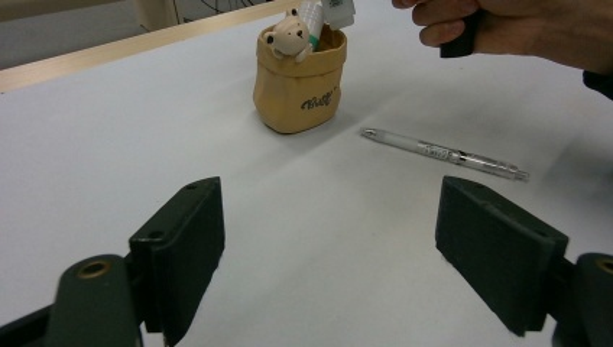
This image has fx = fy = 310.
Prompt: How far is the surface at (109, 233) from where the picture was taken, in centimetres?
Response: approximately 21.3 cm

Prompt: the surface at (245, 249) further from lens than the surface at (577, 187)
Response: no

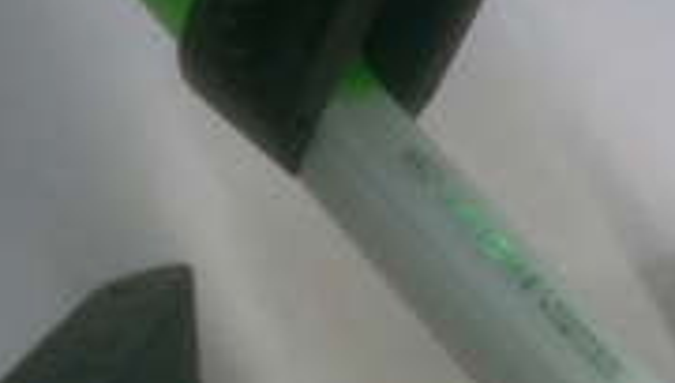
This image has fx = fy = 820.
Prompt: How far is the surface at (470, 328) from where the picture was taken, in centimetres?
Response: approximately 11.5 cm

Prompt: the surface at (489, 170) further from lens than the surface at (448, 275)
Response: yes

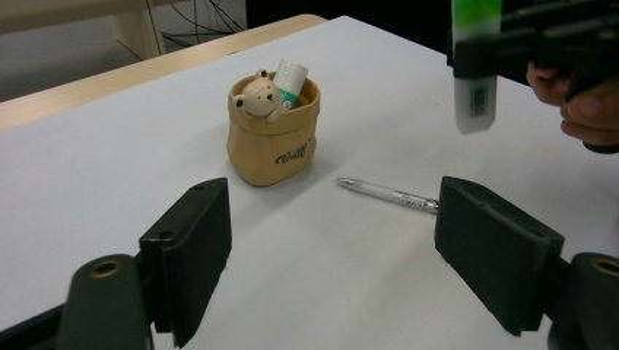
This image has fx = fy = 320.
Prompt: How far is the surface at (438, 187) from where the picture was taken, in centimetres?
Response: approximately 31.2 cm

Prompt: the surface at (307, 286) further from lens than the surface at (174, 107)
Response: no

